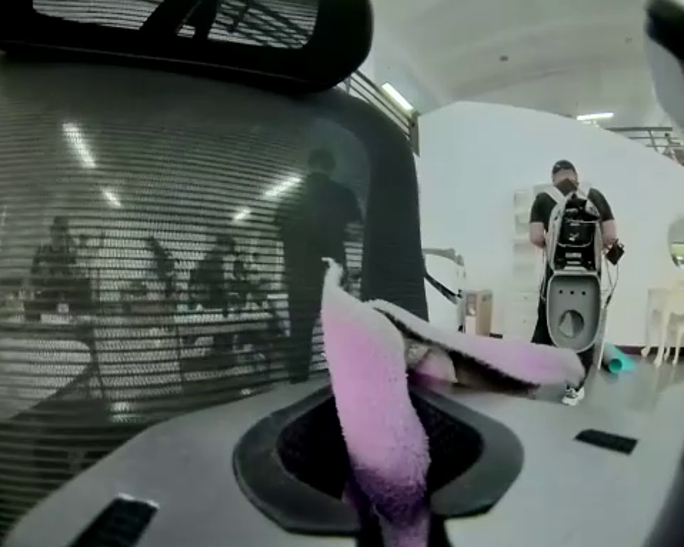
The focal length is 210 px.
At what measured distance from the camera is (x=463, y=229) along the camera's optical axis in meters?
2.264

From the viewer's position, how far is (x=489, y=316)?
193.0cm

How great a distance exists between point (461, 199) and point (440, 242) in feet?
1.968

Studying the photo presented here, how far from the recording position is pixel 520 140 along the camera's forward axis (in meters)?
1.718

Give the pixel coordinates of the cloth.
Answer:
(371,414)

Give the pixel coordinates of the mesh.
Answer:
(104,259)

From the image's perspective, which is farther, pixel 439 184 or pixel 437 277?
pixel 439 184

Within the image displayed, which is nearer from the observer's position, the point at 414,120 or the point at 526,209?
the point at 526,209

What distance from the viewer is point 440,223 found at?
8.213 ft

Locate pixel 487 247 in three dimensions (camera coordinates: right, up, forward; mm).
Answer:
(1594, 287, 2029)

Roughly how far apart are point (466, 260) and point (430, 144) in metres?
1.767

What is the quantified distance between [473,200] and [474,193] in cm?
9.1

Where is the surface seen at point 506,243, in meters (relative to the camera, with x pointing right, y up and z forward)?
(1.725, 0.323, 1.868)

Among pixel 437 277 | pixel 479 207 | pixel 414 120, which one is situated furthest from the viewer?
pixel 414 120

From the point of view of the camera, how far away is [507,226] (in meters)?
1.857

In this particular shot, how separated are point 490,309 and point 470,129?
7.616ft

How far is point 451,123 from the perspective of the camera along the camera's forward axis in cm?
237.5

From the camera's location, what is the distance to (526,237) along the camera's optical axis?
1658mm

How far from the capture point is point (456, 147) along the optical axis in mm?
2336
